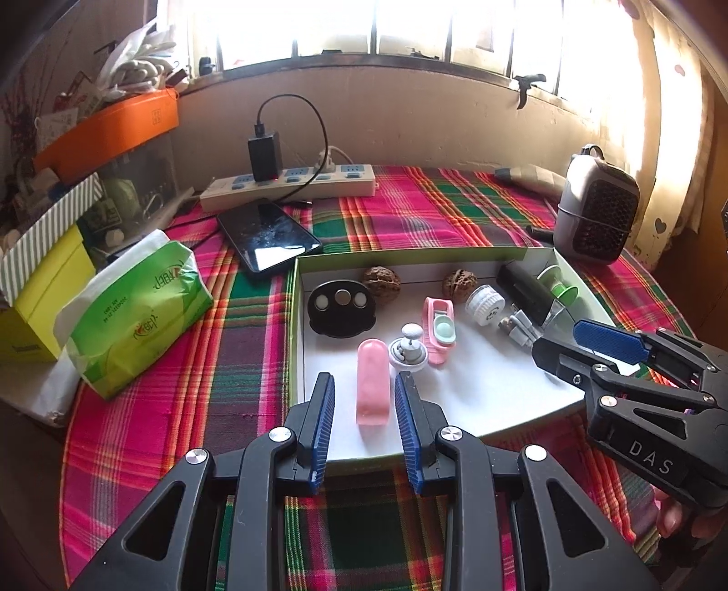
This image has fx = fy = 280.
> Which one's nearer, the surface at (454, 234) or the plaid cloth at (182, 409)?
the plaid cloth at (182, 409)
> Is the phone at (269, 237) nearer the camera than the pink clip at (438, 328) is?
no
> Straight-line distance, the power strip at (291, 184) to the pink case at (372, 364)? A rough figure will do. Say it as you would aloud.
eleven inches
> How far does the black disc at (341, 309) lie from the point of view of this shot? A rough figure will do. Say it as you would aloud.
seven inches
